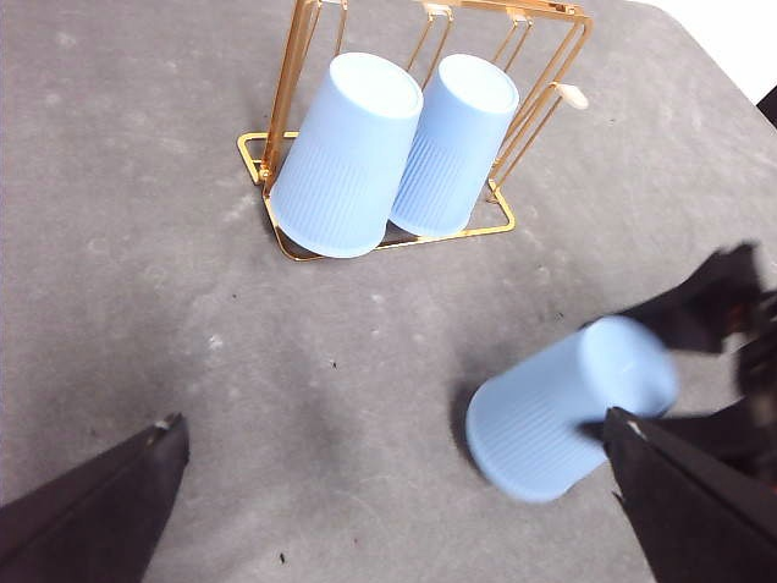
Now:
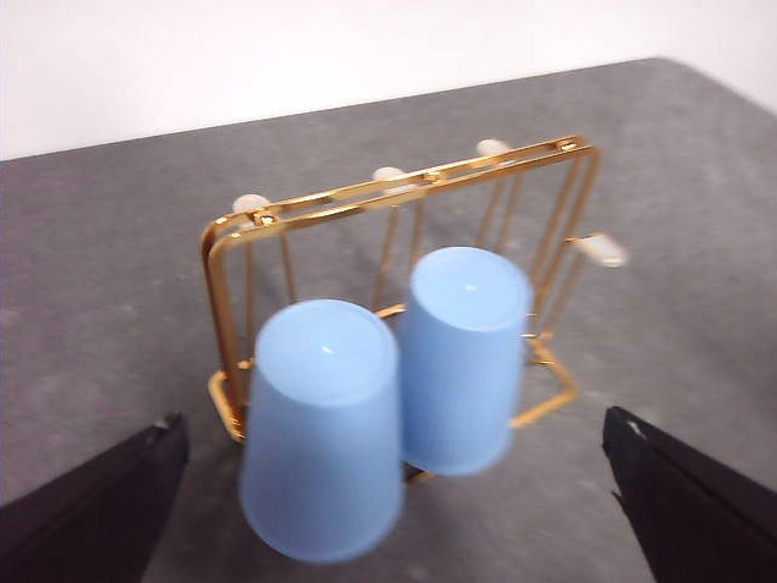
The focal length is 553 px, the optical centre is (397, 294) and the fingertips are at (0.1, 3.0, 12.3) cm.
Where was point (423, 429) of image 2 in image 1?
[412, 189]
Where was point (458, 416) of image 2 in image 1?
[441, 182]
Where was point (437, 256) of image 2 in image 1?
[459, 56]
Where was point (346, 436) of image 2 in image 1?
[376, 145]
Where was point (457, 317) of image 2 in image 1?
[466, 97]
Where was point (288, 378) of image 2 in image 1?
[349, 91]
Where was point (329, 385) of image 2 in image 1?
[376, 103]
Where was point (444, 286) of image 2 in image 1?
[460, 76]
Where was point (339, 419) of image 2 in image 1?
[377, 128]
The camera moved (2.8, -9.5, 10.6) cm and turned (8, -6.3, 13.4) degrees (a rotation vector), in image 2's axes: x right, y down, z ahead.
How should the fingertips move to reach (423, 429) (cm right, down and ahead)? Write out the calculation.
In image 1: (412, 189)
Lens distortion: small
Corrected for the turn = (412, 189) rotated by (-8, 6.3, -13.4) degrees = (456, 259)
Disparity in y = 259 - 429 = -170 px
Pixels from centre = 259 - 294 = -35 px
Depth = (focal length × move down - pixels from centre × move ahead) / disparity = (553 × (-9.5) - (-35) × 10.6) / (-170) = (-5253.5 - (-371)) / (-170) = -4882.5 / (-170) = 28.7 cm
Right of the camera = (x - centre x) × depth / focal length = (423 - 397) × 28.7 / 553 = 1.3 cm
Down from the camera = (y - centre y) × depth / focal length = (429 - 294) × 28.7 / 553 = 7.0 cm
Offset = (right, down, depth) - fingertips = (1.3, 7.0, 28.7) - (0.1, 3.0, 12.3) = (1.2, 4.0, 16.4) cm
Between the fingers? no
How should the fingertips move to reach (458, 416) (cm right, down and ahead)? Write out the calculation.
In image 1: (441, 182)
Lens distortion: small
Corrected for the turn = (441, 182) rotated by (-8, 6.3, -13.4) degrees = (483, 245)
Disparity in y = 245 - 416 = -171 px
Pixels from centre = 245 - 294 = -49 px
Depth = (focal length × move down - pixels from centre × move ahead) / disparity = (553 × (-9.5) - (-49) × 10.6) / (-171) = (-5253.5 - (-519.4)) / (-171) = -4734.1 / (-171) = 27.7 cm
Right of the camera = (x - centre x) × depth / focal length = (458 - 397) × 27.7 / 553 = 3.1 cm
Down from the camera = (y - centre y) × depth / focal length = (416 - 294) × 27.7 / 553 = 6.1 cm
Offset = (right, down, depth) - fingertips = (3.1, 6.1, 27.7) - (0.1, 3.0, 12.3) = (3.0, 3.1, 15.4) cm
Between the fingers? no
